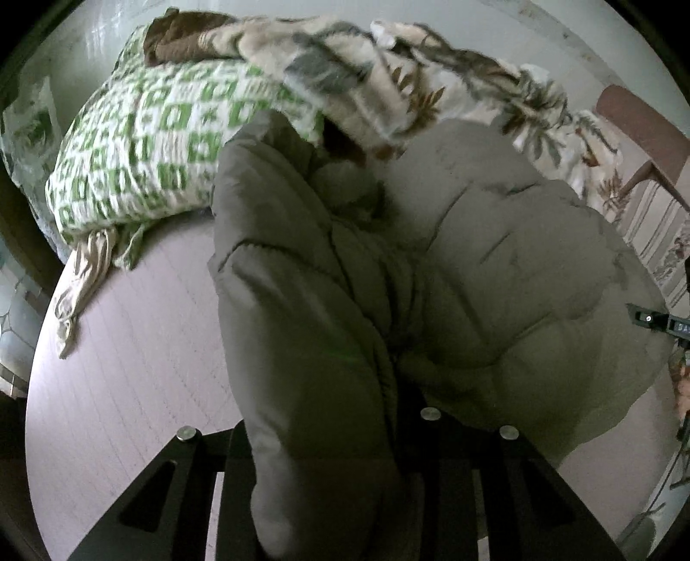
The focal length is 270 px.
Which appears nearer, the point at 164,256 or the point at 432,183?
the point at 432,183

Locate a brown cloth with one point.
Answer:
[186,39]

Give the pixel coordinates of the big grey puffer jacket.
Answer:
(474,268)

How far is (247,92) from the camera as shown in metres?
0.22

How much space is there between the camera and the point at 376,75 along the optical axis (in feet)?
0.92

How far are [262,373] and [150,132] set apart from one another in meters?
0.34

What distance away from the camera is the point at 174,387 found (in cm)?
23.8

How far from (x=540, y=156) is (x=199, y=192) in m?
0.59

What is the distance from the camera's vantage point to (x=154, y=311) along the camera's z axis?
0.29 metres

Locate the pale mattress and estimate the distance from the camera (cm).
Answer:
[129, 367], 24.1 cm

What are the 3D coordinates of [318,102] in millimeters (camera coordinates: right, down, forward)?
(-30, -229, 252)

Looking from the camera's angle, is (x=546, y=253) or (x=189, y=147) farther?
(x=189, y=147)

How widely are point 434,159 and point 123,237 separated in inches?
17.89

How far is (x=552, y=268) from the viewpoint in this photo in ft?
0.37

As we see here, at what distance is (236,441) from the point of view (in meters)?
0.07

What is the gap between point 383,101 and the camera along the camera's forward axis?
287mm

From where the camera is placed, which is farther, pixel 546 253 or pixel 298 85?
pixel 298 85

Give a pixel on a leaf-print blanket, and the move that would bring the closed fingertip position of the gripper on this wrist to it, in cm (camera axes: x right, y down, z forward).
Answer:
[388, 86], offset (6.3, -32.8, 15.3)

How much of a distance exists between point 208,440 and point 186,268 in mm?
324

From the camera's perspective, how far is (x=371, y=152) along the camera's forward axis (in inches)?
12.60

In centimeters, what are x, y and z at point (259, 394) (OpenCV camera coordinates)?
(-2.3, 2.7, 6.6)
